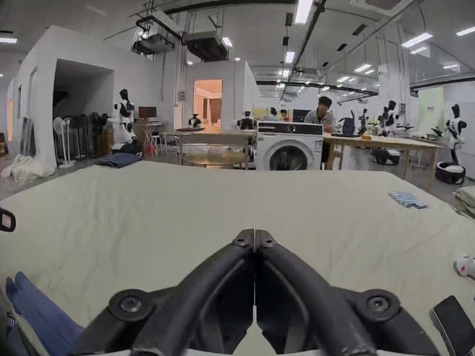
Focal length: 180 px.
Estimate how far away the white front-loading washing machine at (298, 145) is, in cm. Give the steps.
True size: about 58.1 cm
Opposite edges: (256, 145), (322, 146)
Size in pixels = sqrt((322 - 256)^2 + (146 - 145)^2) = 66 px
Distance = focal length * true size / size in pixels = 180 * 58.1 / 66 = 158.5 cm
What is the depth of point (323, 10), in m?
3.160
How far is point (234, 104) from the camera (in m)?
6.331
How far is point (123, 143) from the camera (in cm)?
321.3
